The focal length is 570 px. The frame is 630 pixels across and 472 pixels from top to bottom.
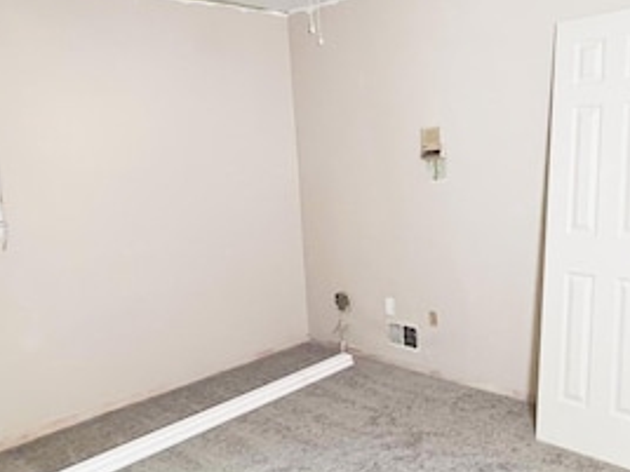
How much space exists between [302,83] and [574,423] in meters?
2.72

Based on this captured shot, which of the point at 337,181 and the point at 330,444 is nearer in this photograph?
the point at 330,444

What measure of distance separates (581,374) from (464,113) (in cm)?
145

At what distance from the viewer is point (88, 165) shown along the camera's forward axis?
10.8 feet

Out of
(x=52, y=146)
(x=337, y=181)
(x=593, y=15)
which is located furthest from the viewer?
(x=337, y=181)

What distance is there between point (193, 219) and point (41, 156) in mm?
914

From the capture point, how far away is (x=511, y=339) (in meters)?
2.98

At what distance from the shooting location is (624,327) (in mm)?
2345

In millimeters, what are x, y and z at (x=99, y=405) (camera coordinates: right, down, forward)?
(-1146, 920, 3454)

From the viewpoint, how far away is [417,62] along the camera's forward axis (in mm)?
3169

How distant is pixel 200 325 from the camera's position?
3.80 metres

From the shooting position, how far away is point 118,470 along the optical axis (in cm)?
278

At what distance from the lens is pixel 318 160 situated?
3954 millimetres

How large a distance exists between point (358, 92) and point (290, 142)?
73 cm

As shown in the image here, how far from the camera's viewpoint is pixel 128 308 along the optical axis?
351cm

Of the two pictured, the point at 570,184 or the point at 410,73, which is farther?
the point at 410,73

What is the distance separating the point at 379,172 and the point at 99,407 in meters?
2.08

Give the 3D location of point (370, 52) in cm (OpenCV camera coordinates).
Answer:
(37, -114, 343)

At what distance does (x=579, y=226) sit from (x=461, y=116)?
90 cm

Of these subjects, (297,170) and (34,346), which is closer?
(34,346)

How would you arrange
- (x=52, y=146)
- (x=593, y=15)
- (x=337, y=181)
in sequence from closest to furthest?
(x=593, y=15), (x=52, y=146), (x=337, y=181)

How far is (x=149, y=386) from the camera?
362 cm

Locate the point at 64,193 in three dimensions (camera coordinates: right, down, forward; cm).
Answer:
(-128, -25, 325)
